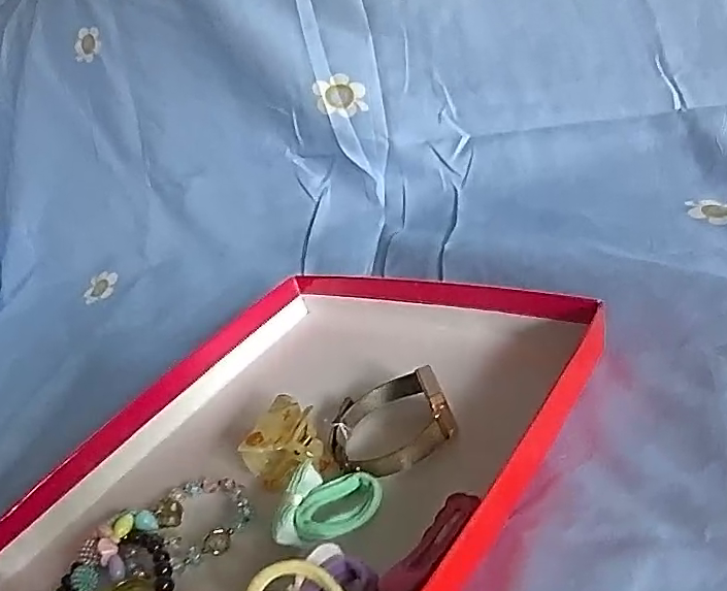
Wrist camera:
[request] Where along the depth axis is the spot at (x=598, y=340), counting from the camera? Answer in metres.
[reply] around 0.297 metres
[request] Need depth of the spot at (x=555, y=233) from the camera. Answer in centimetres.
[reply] around 41.5 centimetres
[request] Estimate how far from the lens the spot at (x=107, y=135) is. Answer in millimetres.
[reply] around 667 millimetres
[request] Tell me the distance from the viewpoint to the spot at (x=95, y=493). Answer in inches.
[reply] around 11.9 inches
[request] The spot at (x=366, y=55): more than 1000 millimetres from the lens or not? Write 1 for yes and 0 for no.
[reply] 0
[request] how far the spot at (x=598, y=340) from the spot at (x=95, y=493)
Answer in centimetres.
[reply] around 27.1 centimetres
